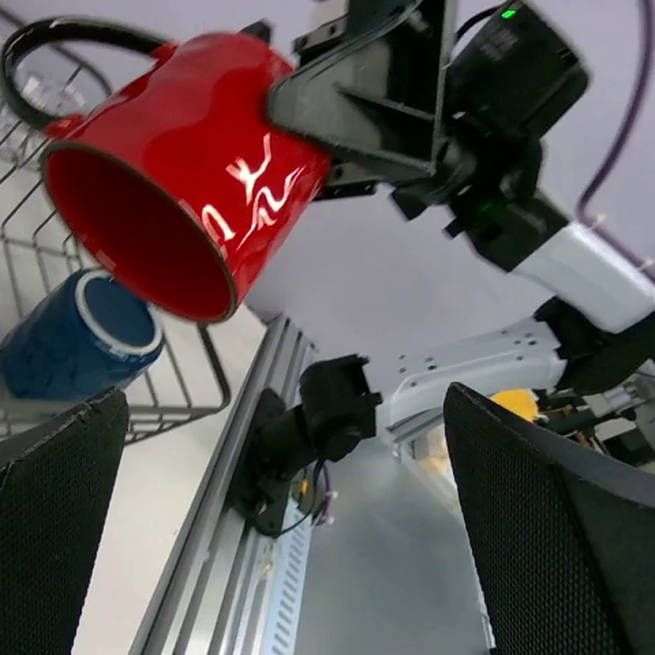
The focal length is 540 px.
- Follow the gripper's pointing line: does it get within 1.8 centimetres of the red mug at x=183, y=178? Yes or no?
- No.
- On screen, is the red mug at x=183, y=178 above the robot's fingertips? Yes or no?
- Yes.
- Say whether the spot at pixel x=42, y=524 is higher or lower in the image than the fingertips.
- Lower.
